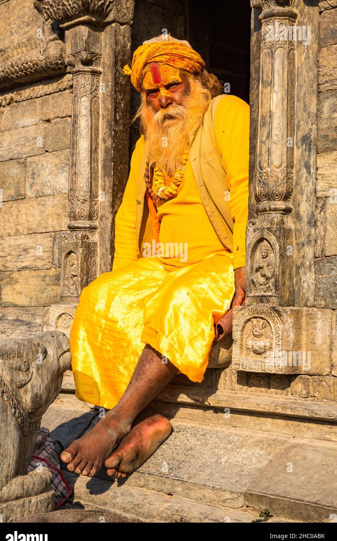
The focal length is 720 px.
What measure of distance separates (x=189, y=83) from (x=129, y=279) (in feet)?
4.33

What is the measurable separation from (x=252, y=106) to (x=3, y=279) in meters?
2.98

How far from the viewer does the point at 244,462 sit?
11.6ft

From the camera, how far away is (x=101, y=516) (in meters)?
3.24

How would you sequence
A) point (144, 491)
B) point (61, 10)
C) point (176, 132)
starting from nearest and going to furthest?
point (144, 491), point (176, 132), point (61, 10)

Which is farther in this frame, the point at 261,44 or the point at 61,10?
the point at 61,10

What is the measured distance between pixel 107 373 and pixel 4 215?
2.43 metres

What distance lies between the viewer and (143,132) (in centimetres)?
493

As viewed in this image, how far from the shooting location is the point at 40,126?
231 inches

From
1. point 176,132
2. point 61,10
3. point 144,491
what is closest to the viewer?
point 144,491

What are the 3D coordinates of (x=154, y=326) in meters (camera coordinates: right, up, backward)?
(-0.08, -0.30, -3.85)

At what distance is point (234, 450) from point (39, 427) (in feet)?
3.29

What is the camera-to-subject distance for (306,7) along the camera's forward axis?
390 centimetres

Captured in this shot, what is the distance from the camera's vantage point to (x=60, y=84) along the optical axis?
18.7ft

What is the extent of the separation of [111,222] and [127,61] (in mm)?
1230

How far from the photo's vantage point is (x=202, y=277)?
3995 millimetres

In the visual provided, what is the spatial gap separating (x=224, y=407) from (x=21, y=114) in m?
3.38

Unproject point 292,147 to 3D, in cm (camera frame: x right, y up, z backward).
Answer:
(67, 66, -386)

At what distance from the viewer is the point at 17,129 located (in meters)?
6.10

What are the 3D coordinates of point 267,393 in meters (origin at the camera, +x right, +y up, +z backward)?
(0.53, -0.66, -3.83)

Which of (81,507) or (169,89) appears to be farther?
(169,89)

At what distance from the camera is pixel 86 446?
3.53m

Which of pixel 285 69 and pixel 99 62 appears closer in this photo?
pixel 285 69
